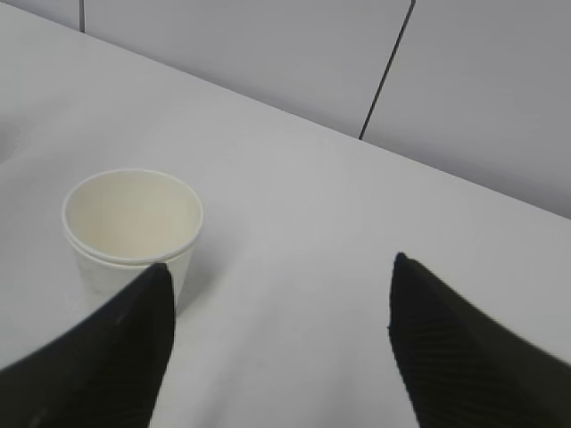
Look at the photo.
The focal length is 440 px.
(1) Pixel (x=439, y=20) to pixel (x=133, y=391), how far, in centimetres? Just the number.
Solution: 45.2
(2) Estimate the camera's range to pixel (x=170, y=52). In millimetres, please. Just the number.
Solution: 564
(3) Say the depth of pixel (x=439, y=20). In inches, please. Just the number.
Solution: 17.4
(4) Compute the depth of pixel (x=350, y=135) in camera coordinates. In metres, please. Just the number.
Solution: 0.542
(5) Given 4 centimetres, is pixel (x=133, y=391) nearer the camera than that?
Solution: nope
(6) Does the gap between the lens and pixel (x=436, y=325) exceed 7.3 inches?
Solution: nope
